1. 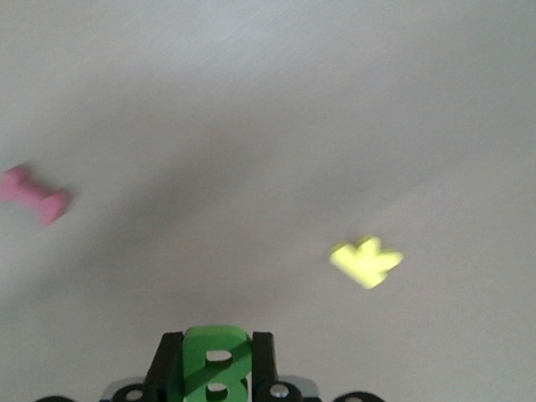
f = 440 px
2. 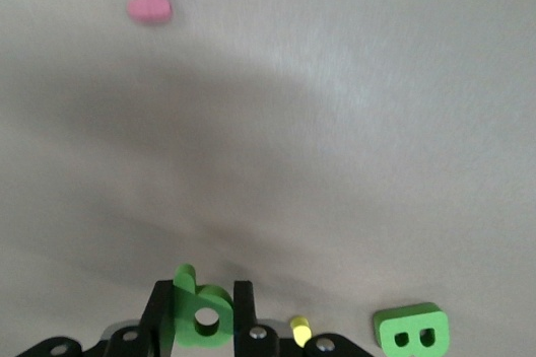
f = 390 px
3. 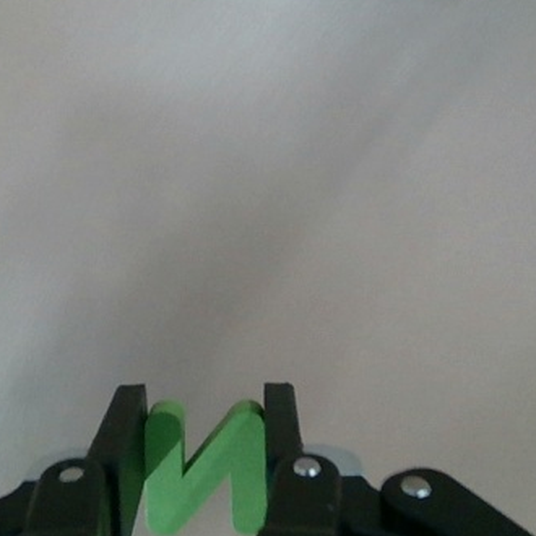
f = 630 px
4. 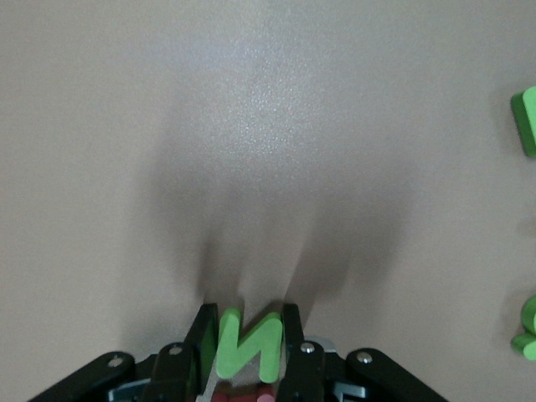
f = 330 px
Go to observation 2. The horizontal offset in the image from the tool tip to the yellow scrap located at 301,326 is 4.9 centimetres right.
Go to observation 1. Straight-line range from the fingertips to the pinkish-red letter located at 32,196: 12.8 centimetres.
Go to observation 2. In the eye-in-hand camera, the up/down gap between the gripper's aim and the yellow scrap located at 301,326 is 3.6 centimetres down.
